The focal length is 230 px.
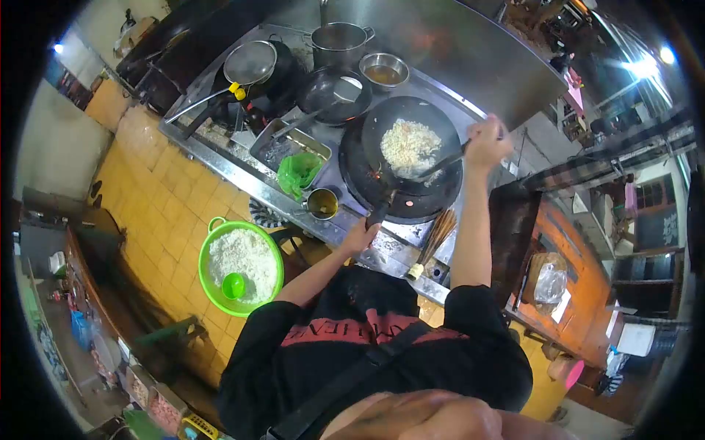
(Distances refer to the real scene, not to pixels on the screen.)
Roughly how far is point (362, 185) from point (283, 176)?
0.824 ft

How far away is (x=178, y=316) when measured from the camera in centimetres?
113.1

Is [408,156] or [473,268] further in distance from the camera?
[408,156]

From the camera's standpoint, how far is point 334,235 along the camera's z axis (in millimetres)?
716

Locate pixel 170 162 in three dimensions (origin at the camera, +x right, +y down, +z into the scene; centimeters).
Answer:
(-149.6, -46.5, 127.0)

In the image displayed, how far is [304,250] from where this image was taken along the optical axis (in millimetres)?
1388

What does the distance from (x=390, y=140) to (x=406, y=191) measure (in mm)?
198

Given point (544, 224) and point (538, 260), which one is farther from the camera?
point (544, 224)

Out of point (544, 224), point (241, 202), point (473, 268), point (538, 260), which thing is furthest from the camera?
point (241, 202)

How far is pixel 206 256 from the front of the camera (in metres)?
0.716

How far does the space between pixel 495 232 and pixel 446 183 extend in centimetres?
52.9

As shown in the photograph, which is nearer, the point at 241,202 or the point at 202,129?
the point at 202,129

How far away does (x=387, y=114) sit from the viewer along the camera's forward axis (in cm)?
74.3

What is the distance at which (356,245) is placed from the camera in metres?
0.552

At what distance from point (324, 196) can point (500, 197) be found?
0.910 meters

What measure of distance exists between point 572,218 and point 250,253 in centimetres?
346.6

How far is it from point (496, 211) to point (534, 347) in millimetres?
1597

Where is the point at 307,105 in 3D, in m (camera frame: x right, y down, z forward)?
(-0.204, -0.448, 0.779)

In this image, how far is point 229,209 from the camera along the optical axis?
131.1cm

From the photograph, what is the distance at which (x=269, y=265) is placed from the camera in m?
0.788

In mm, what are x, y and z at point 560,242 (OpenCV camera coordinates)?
(903, 93, 717)

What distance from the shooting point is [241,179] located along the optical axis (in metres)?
0.701

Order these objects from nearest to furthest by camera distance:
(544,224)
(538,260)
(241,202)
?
(538,260)
(544,224)
(241,202)
